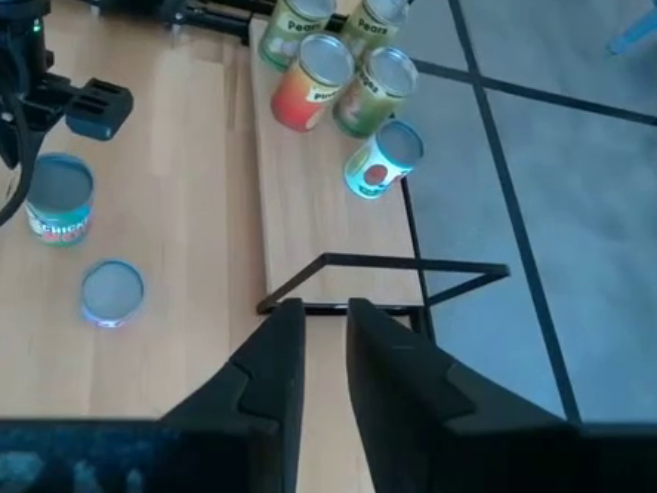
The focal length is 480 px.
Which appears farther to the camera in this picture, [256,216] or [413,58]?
[413,58]

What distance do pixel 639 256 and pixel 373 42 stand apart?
228.9 centimetres

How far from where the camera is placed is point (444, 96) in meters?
2.265

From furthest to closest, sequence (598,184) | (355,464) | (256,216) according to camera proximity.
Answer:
(598,184), (256,216), (355,464)

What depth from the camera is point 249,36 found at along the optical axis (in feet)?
2.264

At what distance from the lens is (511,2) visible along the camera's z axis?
113.63 inches

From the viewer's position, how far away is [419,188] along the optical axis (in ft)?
6.416

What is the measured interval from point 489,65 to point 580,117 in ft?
1.972

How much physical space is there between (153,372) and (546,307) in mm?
1870

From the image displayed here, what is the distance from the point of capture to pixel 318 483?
0.508 m

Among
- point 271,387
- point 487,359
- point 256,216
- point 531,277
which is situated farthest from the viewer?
point 531,277

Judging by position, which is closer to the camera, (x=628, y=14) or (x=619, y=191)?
(x=619, y=191)

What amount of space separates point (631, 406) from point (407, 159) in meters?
1.954

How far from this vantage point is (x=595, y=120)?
2.754 metres

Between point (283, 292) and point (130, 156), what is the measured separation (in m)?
0.253

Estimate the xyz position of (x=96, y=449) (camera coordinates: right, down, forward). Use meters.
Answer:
(-0.016, 0.014, 0.032)

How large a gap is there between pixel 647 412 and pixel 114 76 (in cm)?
228.4

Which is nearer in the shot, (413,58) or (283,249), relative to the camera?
(283,249)

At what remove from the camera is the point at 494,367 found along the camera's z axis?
1782 mm

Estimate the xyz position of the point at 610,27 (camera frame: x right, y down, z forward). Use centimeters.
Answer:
(179.3, -140.8, 326.5)

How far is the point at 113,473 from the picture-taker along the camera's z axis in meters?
0.032

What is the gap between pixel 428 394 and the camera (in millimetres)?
66

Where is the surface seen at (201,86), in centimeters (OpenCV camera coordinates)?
(-17.2, -21.7, 62.9)
